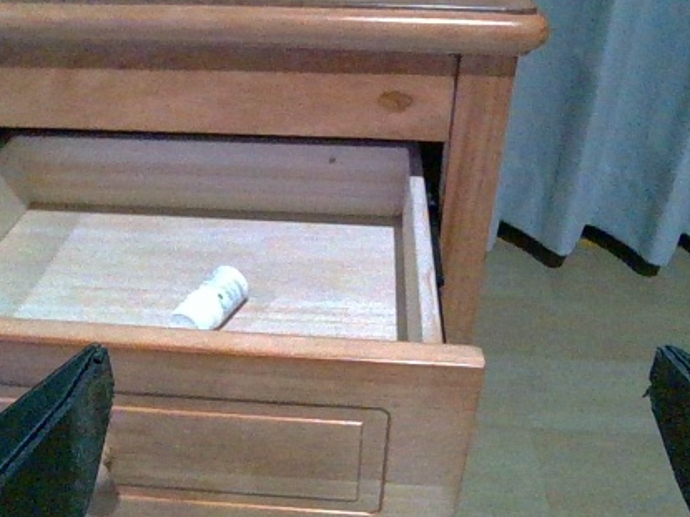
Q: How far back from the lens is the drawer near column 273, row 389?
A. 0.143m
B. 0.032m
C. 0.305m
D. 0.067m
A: C. 0.305m
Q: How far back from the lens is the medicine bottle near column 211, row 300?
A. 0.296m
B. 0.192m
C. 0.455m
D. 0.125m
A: C. 0.455m
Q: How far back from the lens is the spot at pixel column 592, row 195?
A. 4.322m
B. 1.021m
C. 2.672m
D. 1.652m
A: B. 1.021m
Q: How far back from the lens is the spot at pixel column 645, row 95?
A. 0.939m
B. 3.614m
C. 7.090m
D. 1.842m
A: A. 0.939m
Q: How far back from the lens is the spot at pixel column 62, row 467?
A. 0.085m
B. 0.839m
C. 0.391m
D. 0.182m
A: A. 0.085m
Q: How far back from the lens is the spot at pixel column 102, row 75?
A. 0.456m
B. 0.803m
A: A. 0.456m
